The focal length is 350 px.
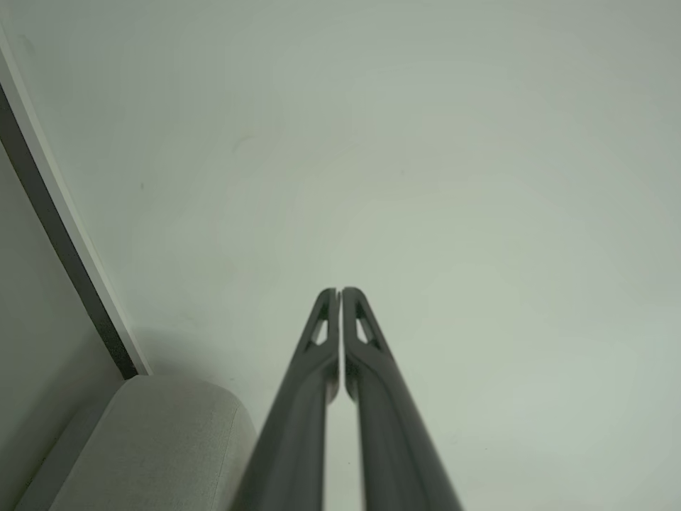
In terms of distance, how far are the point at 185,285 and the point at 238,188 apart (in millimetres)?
238

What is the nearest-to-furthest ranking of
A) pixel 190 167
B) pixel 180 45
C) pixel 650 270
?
pixel 180 45 < pixel 190 167 < pixel 650 270

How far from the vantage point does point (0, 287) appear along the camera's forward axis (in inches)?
19.54

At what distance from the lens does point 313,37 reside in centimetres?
45.1

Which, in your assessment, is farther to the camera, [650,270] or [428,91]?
[650,270]

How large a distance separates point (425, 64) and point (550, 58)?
0.546 ft

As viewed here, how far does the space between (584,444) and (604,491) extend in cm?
36.5

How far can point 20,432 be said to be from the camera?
515mm

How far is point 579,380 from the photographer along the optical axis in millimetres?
818

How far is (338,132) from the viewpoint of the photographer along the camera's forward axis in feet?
1.69

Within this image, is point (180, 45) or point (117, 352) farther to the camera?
point (117, 352)

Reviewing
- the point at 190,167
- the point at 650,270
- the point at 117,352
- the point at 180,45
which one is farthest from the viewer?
the point at 117,352

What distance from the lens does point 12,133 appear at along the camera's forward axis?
49.5cm

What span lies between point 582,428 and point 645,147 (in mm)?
776

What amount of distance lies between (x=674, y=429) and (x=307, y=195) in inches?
48.18

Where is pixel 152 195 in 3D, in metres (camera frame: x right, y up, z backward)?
(-0.308, 0.099, -0.562)

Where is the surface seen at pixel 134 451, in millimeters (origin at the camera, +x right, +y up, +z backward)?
(-328, -311, -521)

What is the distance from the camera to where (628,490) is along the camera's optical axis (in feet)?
3.70

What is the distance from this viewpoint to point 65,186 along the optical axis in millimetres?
548

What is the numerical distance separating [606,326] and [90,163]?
1011 millimetres

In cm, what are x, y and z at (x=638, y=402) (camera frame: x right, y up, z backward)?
(76.9, -37.9, -87.0)

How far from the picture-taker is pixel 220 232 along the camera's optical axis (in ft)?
1.97

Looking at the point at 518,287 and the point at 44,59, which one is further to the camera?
the point at 518,287
